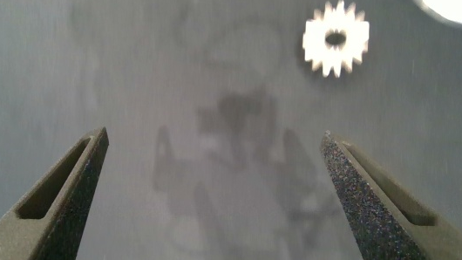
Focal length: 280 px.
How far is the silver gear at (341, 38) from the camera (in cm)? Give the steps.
Actual size ~ 4.2 cm
Edge pixels: (303, 34), (367, 41)
Size in the image = sqrt((367 - 303)**2 + (41 - 34)**2) = 64 px
Distance = focal length * actual size / size in the image = 280 * 4.2 / 64 = 18.4 cm
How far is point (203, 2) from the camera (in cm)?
21.5
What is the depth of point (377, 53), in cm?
20.6
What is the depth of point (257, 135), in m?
0.227
